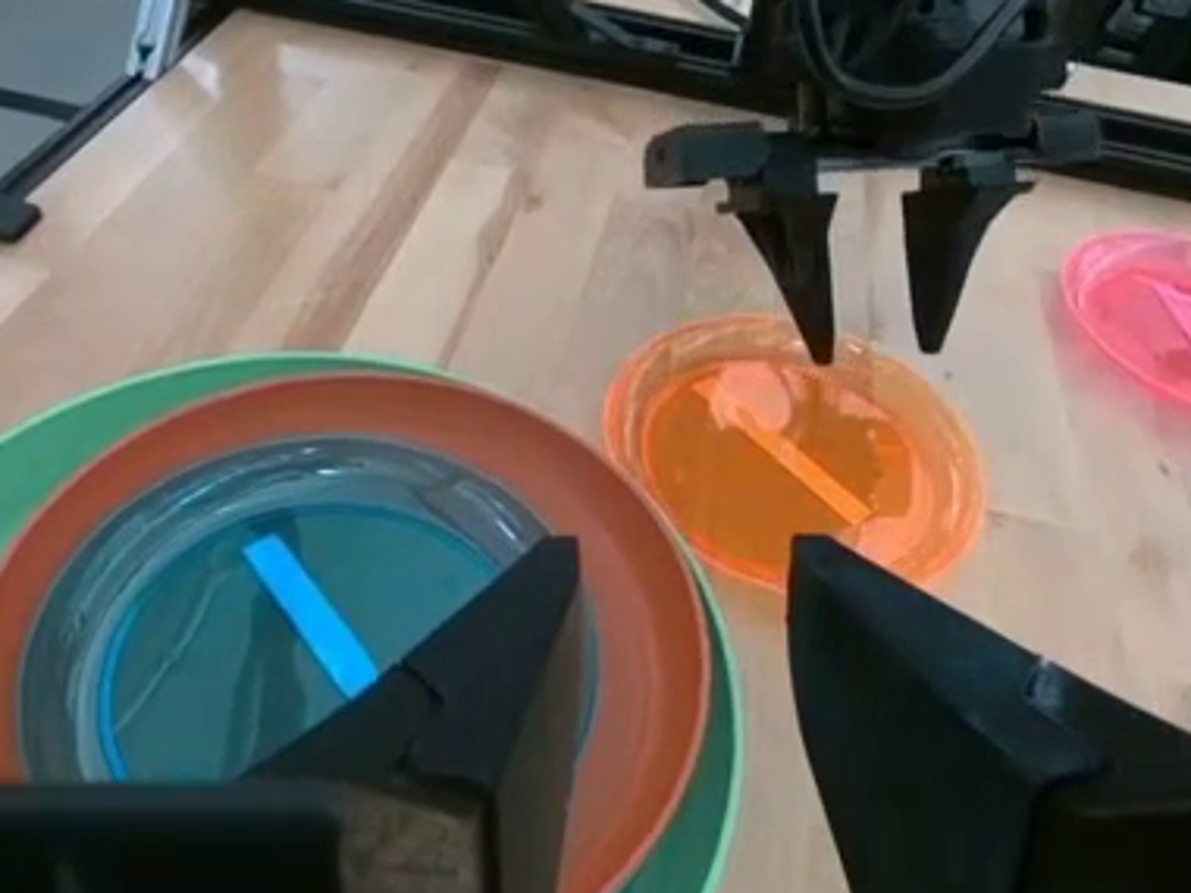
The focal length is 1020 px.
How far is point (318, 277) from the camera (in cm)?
47.8
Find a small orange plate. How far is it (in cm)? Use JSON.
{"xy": [781, 446], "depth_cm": 43.0}
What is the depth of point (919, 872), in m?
0.074
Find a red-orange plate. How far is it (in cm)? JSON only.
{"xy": [434, 415], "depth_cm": 34.4}
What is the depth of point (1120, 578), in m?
0.401
